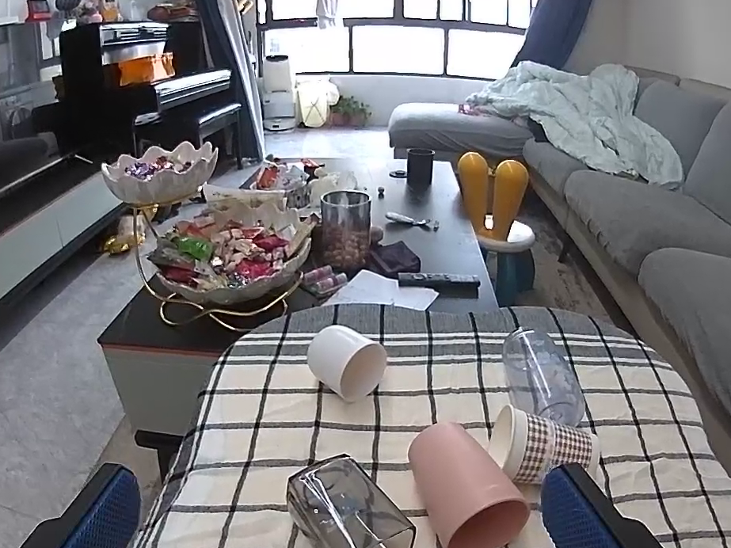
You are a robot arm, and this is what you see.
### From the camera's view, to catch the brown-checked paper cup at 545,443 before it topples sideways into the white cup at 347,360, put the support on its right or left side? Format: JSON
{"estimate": "left"}

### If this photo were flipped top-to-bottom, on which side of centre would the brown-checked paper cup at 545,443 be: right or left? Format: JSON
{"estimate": "right"}

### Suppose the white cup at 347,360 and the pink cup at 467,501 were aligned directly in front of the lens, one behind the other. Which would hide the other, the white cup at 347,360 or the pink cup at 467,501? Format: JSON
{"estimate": "the pink cup"}

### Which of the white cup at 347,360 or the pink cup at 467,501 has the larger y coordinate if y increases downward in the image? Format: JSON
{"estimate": "the pink cup"}

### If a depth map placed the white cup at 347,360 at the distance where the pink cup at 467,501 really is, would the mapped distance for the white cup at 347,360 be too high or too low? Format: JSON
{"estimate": "too low"}

